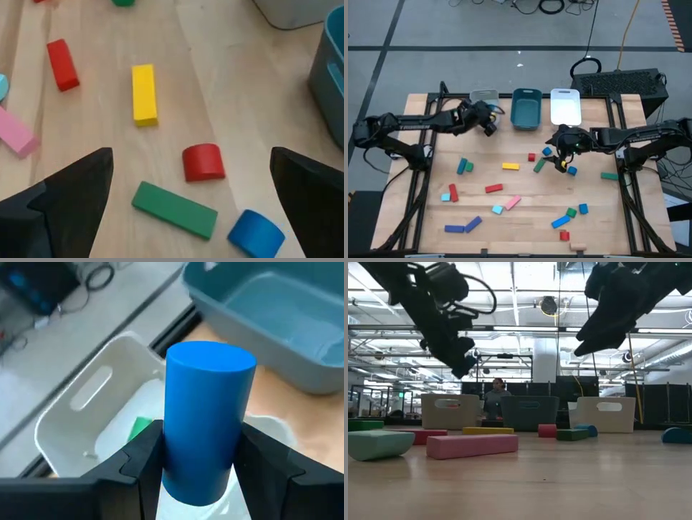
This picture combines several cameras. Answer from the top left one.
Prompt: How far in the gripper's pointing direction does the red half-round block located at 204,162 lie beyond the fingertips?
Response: 114 millimetres.

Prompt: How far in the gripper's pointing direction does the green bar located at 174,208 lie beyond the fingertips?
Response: 89 millimetres.

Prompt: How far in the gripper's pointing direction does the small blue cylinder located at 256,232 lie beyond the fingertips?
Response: 66 millimetres.

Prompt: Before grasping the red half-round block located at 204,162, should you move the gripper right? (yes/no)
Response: Yes.

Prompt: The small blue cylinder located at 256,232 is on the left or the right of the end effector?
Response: Right.

